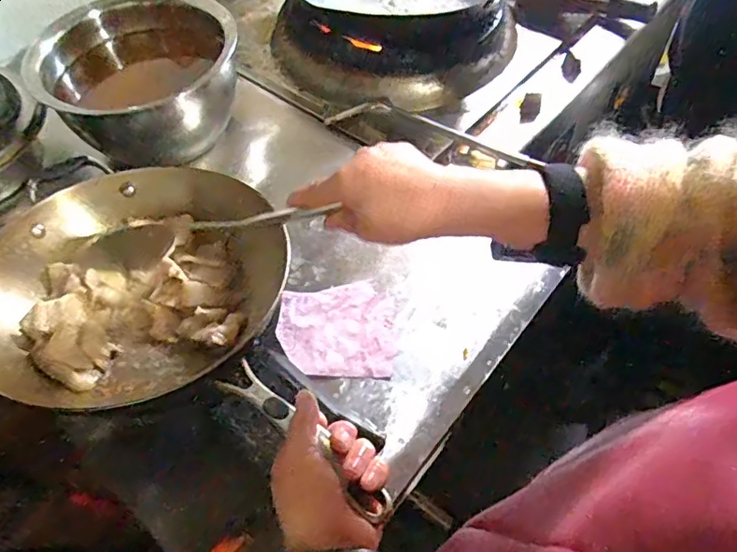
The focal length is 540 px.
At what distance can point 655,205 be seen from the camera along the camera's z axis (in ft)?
1.105

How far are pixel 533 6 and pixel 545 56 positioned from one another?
0.117 meters

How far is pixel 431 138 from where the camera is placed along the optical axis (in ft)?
2.949

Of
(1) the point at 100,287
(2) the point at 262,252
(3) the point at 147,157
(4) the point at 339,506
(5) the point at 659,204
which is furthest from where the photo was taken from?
(3) the point at 147,157

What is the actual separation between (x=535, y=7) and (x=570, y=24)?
0.085 m

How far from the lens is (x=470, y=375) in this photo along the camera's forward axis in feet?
2.189

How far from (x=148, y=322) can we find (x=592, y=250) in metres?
0.469

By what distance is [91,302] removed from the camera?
60.2 centimetres

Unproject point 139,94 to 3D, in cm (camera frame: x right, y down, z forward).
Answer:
(-40.3, -31.9, 94.1)

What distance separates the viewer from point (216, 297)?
2.028ft

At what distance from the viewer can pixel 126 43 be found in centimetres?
87.4

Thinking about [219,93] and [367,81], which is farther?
[367,81]

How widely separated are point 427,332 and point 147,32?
0.664 meters

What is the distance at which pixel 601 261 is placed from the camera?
36.7 cm

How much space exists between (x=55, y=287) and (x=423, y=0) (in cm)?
91.3

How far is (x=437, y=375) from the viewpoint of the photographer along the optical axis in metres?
0.671

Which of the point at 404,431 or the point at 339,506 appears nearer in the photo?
the point at 339,506

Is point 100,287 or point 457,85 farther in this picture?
point 457,85

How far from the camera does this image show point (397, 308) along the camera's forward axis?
73.2 centimetres

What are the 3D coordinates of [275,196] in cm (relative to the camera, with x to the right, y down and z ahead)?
(-15.1, -12.9, 87.0)

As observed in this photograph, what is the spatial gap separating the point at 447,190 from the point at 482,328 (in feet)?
1.205

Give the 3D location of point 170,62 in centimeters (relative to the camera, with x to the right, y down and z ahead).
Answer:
(-34.1, -36.8, 91.6)

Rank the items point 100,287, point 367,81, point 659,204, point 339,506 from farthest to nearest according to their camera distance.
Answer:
point 367,81 → point 100,287 → point 339,506 → point 659,204
